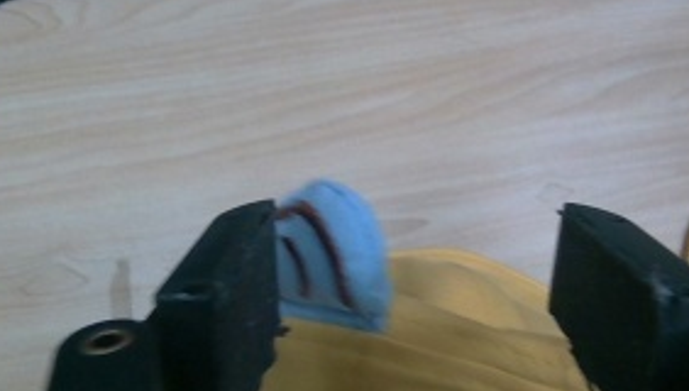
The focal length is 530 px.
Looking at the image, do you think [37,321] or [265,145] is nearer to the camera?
[37,321]

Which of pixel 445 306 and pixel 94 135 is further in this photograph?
pixel 94 135

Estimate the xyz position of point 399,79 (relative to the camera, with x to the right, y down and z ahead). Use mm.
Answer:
(33, -69, 319)

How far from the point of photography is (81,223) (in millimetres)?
274

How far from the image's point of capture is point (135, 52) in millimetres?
326

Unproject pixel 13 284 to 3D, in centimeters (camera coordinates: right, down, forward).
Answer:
(-16.0, 4.3, 25.9)

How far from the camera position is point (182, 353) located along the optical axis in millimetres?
71

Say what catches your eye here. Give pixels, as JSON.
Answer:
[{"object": "small blue ear", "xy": [340, 252]}]

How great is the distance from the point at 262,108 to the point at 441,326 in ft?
0.529

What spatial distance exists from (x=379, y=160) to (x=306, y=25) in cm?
10.6

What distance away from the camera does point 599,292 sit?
0.273 feet

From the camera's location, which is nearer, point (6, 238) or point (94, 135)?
point (6, 238)

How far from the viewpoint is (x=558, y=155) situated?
0.971 ft

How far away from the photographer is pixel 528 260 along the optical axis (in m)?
0.266

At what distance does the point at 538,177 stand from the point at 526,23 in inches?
4.50

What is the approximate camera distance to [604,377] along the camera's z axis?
81 mm

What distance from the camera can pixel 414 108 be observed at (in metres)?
0.309

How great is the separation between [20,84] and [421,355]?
0.272 metres
